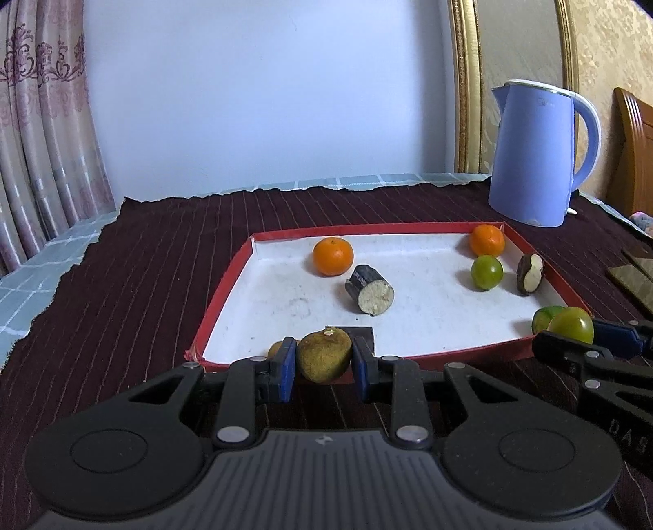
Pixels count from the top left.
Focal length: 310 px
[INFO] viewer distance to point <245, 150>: 0.85 meters
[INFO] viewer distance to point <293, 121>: 0.79 meters
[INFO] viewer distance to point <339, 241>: 0.31 meters
